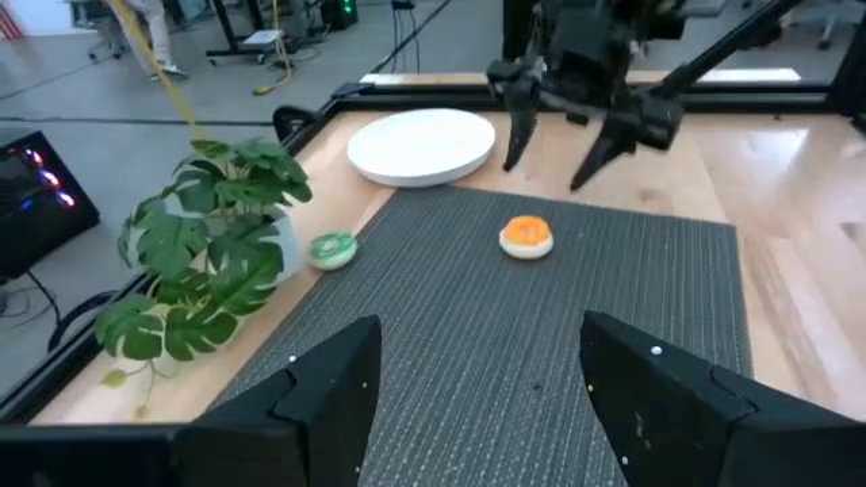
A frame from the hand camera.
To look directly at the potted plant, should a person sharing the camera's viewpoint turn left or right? left
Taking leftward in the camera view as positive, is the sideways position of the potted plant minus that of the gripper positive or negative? positive
